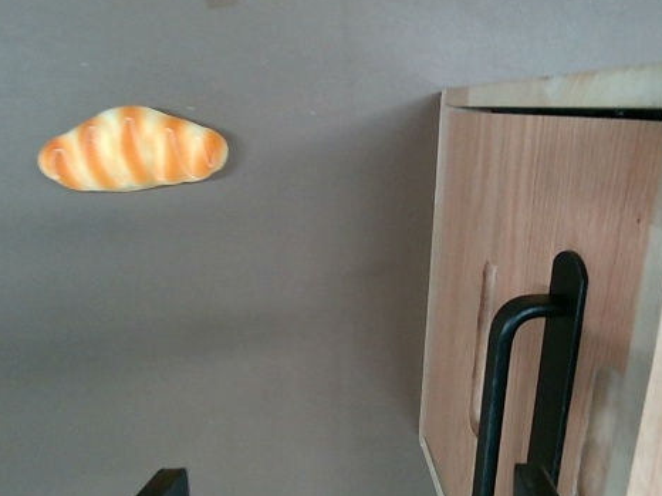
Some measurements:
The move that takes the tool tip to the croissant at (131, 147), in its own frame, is 18 centimetres to the left, 10 centimetres up and 27 centimetres forward.
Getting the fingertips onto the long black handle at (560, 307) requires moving 9 centimetres to the right, 2 centimetres up and 8 centimetres forward.
